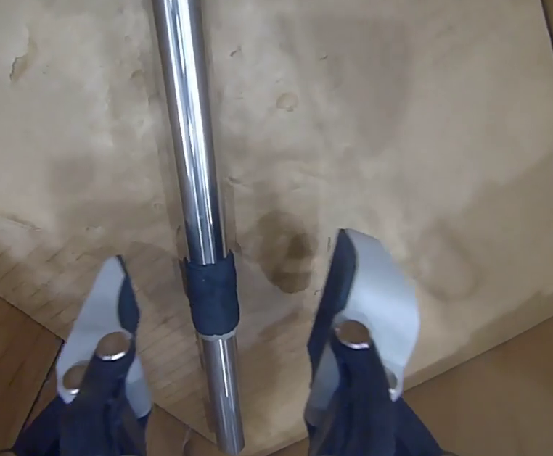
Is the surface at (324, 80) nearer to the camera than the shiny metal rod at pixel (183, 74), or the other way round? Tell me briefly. The closer one is the shiny metal rod at pixel (183, 74).
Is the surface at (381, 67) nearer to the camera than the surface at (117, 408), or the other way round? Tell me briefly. The closer one is the surface at (117, 408).
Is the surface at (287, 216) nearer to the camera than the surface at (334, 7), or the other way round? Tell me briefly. The closer one is the surface at (334, 7).
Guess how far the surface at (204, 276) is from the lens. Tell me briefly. The depth is 13.3 cm.
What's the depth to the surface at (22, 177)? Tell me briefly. The depth is 12.1 cm.
